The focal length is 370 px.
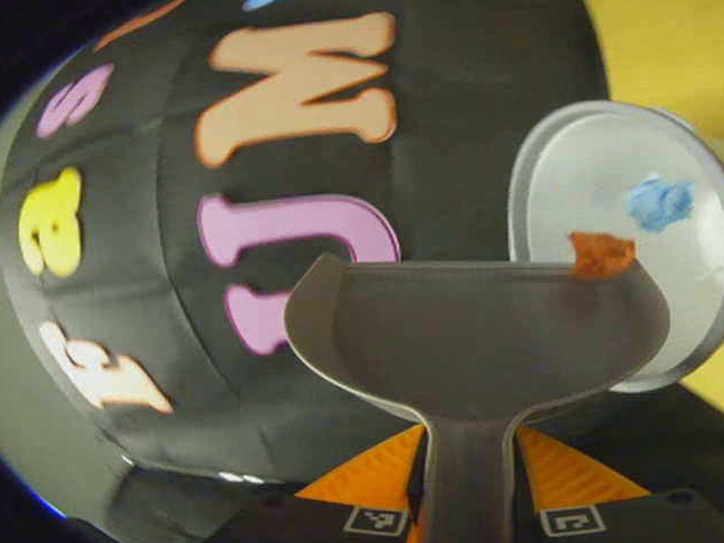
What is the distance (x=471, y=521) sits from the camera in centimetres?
7.0

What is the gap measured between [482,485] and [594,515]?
0.115 ft

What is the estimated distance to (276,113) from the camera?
484 mm

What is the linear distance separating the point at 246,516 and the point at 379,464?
4.8 centimetres

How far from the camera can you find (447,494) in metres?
0.08

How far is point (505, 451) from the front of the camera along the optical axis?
8.9 centimetres

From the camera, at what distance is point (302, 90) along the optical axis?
0.48 m

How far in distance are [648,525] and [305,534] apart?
7.5 centimetres

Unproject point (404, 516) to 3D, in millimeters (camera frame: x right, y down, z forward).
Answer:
(5, 62, 65)

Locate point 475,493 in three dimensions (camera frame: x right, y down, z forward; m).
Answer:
(0.026, 0.068, 0.077)

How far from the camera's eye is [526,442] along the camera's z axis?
0.10 meters

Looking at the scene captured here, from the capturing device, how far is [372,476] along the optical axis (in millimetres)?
91

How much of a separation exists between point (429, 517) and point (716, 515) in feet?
0.24

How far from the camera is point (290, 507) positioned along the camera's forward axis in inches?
2.80
